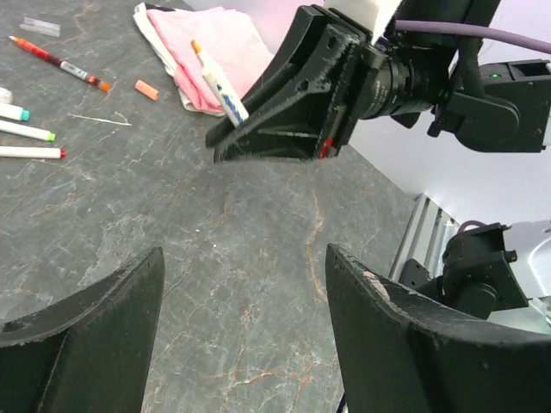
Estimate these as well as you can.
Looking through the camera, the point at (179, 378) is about 29.4 centimetres away.
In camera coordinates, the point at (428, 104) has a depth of 32.8 centimetres.
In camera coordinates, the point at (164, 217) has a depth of 37.9 centimetres.
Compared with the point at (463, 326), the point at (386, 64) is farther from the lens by 21.4 centimetres.
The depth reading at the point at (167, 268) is 34.6 centimetres.
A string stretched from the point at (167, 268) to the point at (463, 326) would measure 30.8 centimetres.
